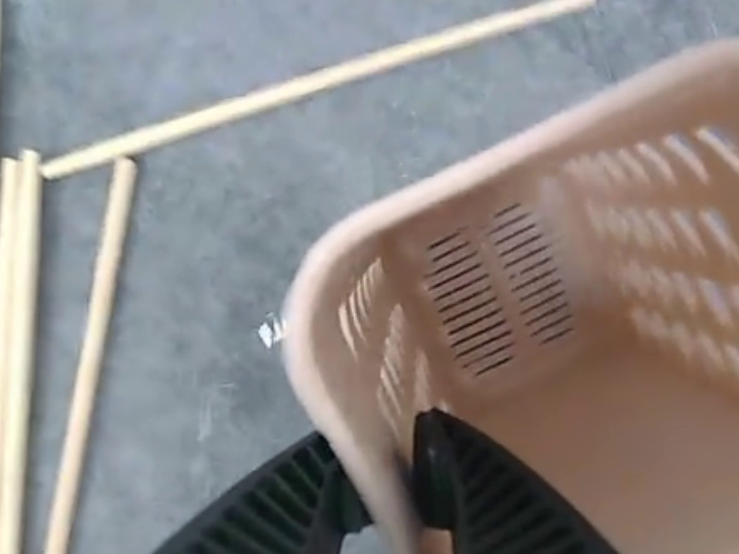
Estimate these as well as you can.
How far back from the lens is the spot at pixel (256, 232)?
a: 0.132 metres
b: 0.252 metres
b

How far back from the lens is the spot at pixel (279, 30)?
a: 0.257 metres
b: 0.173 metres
a

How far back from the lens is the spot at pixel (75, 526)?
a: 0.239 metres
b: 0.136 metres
a

